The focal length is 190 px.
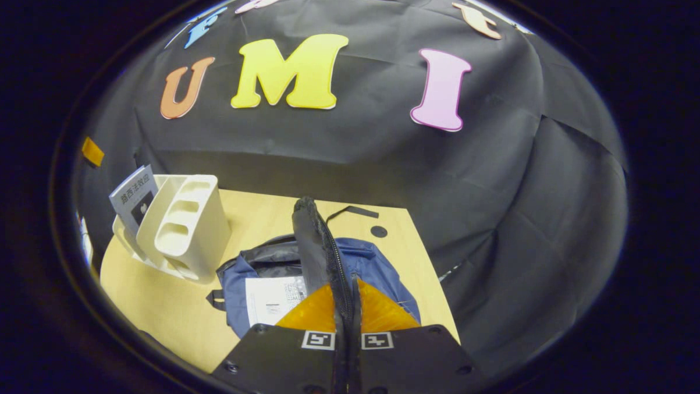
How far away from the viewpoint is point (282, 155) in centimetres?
61.1

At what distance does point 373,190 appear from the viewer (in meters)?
0.704

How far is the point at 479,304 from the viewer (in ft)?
2.107

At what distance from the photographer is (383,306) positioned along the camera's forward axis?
9.4cm

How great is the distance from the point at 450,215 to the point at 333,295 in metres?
0.759

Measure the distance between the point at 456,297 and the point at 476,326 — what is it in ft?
0.845

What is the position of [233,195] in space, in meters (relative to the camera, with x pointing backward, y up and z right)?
(-0.687, 0.018, -0.477)

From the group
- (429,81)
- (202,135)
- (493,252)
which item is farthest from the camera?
(493,252)

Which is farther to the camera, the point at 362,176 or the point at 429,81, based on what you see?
the point at 362,176

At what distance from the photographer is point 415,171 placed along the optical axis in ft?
2.089

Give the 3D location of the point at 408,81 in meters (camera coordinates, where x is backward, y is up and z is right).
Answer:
(-0.457, 0.398, 0.172)

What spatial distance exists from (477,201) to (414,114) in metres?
0.469

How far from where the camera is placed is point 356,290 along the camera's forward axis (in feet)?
0.380

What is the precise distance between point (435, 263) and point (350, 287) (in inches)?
38.80

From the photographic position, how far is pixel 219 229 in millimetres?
431

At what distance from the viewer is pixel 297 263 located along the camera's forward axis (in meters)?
0.426

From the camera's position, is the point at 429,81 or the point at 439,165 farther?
the point at 439,165

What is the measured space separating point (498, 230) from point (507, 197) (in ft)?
0.617

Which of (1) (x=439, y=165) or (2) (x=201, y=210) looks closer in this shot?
(2) (x=201, y=210)

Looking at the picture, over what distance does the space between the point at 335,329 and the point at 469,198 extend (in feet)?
2.561

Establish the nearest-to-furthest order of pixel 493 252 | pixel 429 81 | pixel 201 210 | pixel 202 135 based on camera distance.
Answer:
pixel 201 210, pixel 429 81, pixel 202 135, pixel 493 252

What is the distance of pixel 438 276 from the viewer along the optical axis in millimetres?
980

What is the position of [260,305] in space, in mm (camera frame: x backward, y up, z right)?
(-303, -250, -187)
